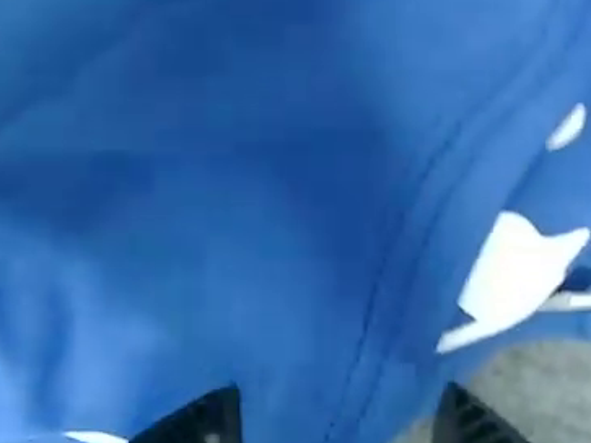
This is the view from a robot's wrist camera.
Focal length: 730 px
Query: From the camera, how far is the point at (487, 298) (inches)? A rough figure will do. Digits only.
Result: 5
Query: Find the distance between the point at (466, 241) and the camera. Measure in inches. A rough figure will do. Digits only.
Result: 5
Query: Which is the closer of the two, the point at (178, 442) or the point at (492, 277)?
Result: point at (178, 442)
Query: Depth to the point at (529, 85), please. Measure in inches. A rough figure will do. Digits only.
Result: 5
